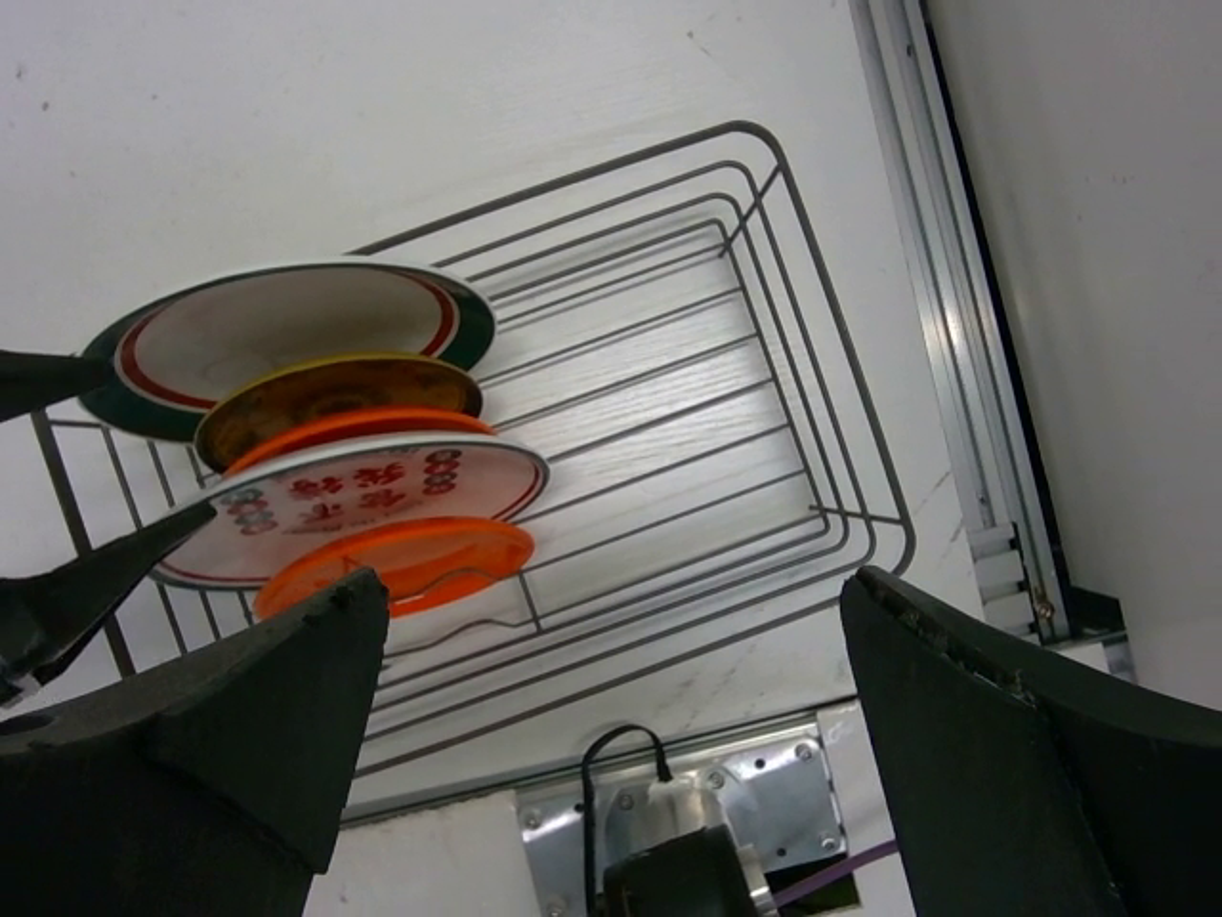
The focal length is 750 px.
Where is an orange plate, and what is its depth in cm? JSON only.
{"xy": [371, 421], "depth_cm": 34.7}
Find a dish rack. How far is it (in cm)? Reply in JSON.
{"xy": [673, 358], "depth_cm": 48.5}
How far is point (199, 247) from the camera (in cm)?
48.2
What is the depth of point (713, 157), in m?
0.49
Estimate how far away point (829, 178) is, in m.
0.49
